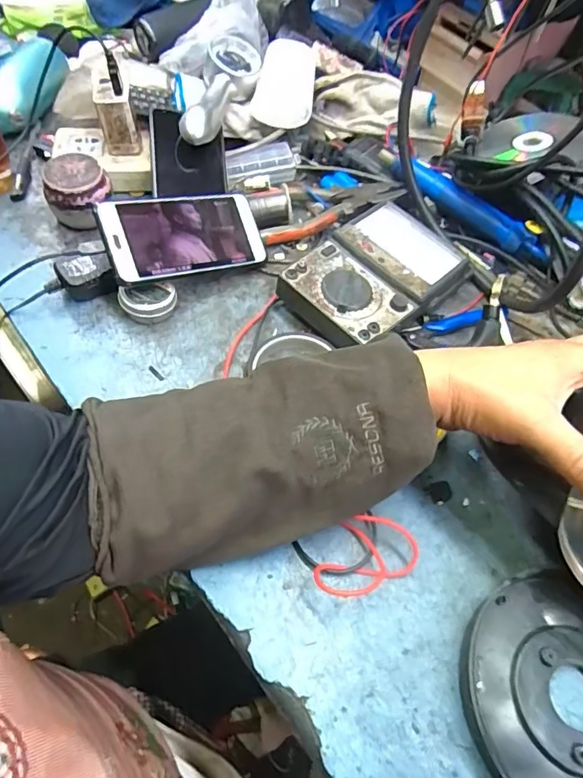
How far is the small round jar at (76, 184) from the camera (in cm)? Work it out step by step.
Edge pixels: (42, 183), (110, 183)
Actual span across the view ~ 6.8 cm
Apparent span = 110 - 42 = 68 px
Focal length ~ 500 px
Depth = focal length * actual span / apparent span = 500 * 6.8 / 68 = 50.0 cm
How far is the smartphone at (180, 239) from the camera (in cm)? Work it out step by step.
Edge pixels: (104, 246), (255, 222)
Actual span across the view ~ 14.5 cm
Apparent span = sqrt((255 - 104)**2 + (246 - 222)**2) = 153 px
Depth = focal length * actual span / apparent span = 500 * 14.5 / 153 = 47.4 cm
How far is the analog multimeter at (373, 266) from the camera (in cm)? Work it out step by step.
Edge pixels: (310, 328), (432, 232)
Actual span across the view ~ 15.0 cm
Apparent span = sqrt((432 - 310)**2 + (328 - 232)**2) = 155 px
Depth = focal length * actual span / apparent span = 500 * 15.0 / 155 = 48.4 cm
